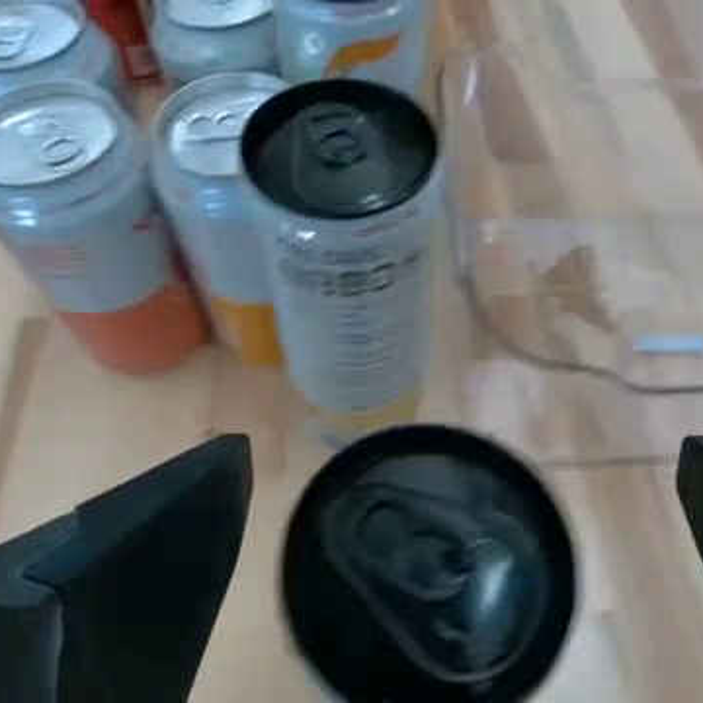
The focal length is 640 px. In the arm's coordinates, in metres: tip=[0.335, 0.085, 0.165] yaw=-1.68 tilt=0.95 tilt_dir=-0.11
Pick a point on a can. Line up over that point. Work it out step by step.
Can: pixel (57, 184)
Where the gripper would land: (462, 502)
Error right in the image ≈ -0.128 m
Error up in the image ≈ 0.120 m
Image right, in the arm's axes = (cos(yaw), sin(yaw)) = (cos(-1.68), sin(-1.68)) = (-0.109, -0.994)
Image up, in the arm's axes = (-sin(yaw), cos(yaw)) = (0.994, -0.109)
Move = error right × image right + error up × image up = -0.128 × (-0.109, -0.994) + 0.120 × (0.994, -0.109) = (0.133, 0.114) m
Goal = tip + move = (0.335, 0.085) + (0.133, 0.114) = (0.468, 0.199) m
Distance to move = √(0.133² + 0.114²) = 0.175 m
Lined up already (within 0.02 m)? 0.175 ≥ 0.02, so no
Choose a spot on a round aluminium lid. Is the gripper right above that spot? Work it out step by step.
Round aluminium lid: pixel (426, 557)
Where the gripper would land: (462, 502)
Error right in the image ≈ -0.007 m
Error up in the image ≈ -0.011 m
Image right, in the arm's axes = (cos(yaw), sin(yaw)) = (cos(-1.68), sin(-1.68)) = (-0.109, -0.994)
Image up, in the arm's axes = (-sin(yaw), cos(yaw)) = (0.994, -0.109)
Move = error right × image right + error up × image up = -0.007 × (-0.109, -0.994) + (-0.011) × (0.994, -0.109) = (-0.010, 0.008) m
Goal = tip + move = (0.335, 0.085) + (-0.010, 0.008) = (0.325, 0.093) m
Distance to move = √((-0.010)² + 0.008²) = 0.013 m
Lined up (within 0.02 m)? 0.013 < 0.02, so yes
